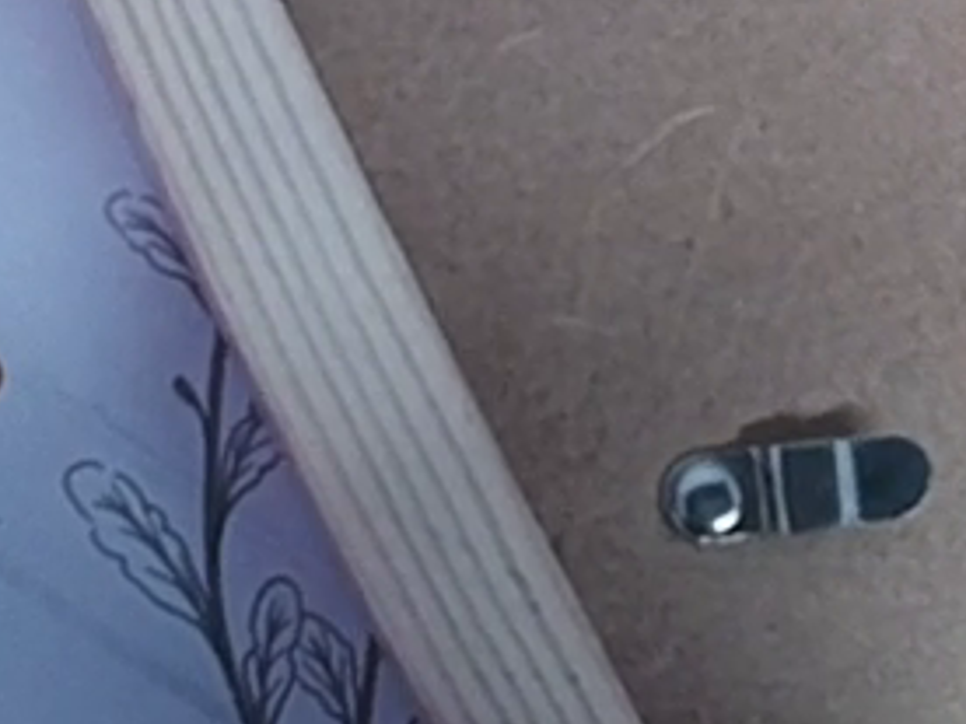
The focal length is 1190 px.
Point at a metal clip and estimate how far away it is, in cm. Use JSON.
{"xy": [796, 487], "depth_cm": 10.8}
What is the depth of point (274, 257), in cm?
8.8
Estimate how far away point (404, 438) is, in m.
0.09
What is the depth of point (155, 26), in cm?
8.7
